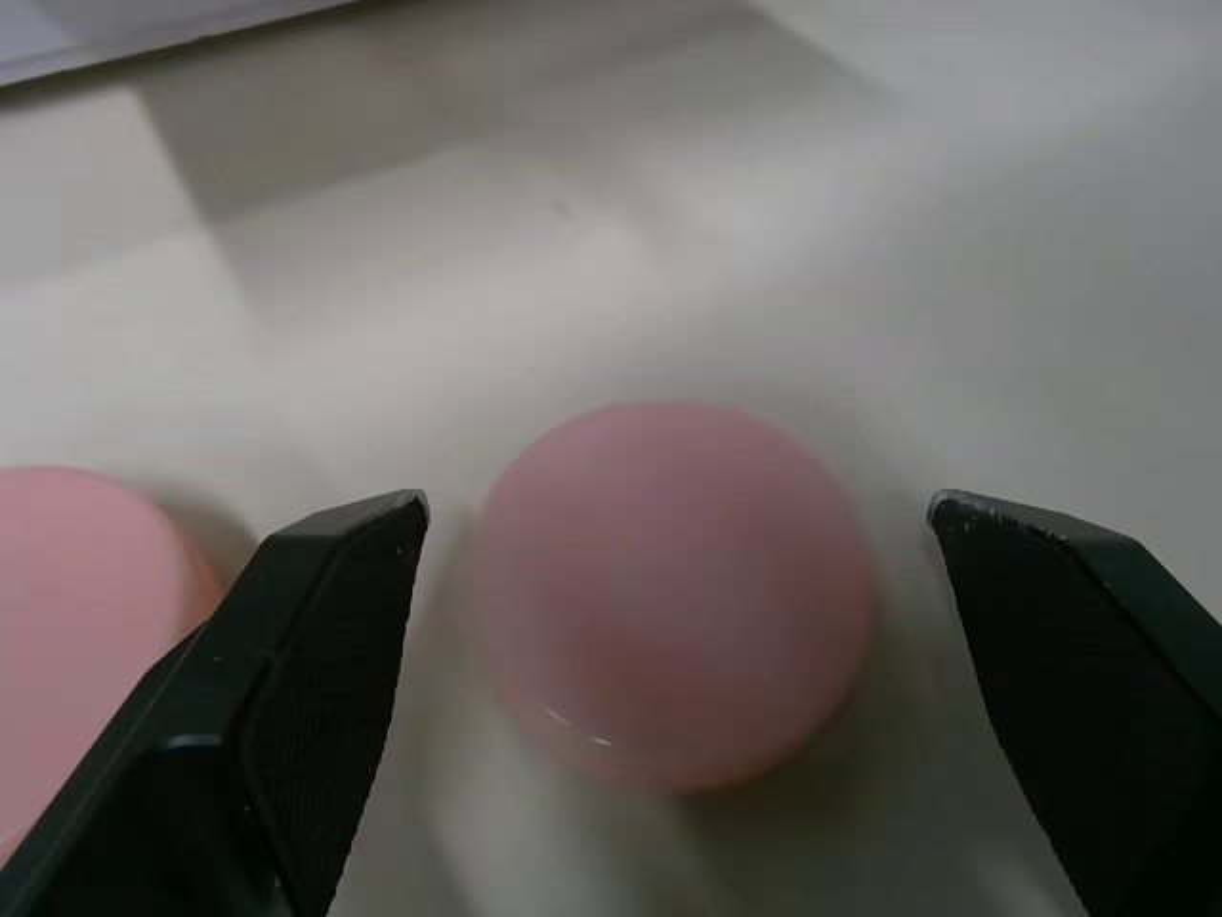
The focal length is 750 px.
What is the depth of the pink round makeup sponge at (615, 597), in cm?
9.4
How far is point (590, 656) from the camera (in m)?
0.09
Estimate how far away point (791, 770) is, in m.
0.09
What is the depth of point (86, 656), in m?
0.08
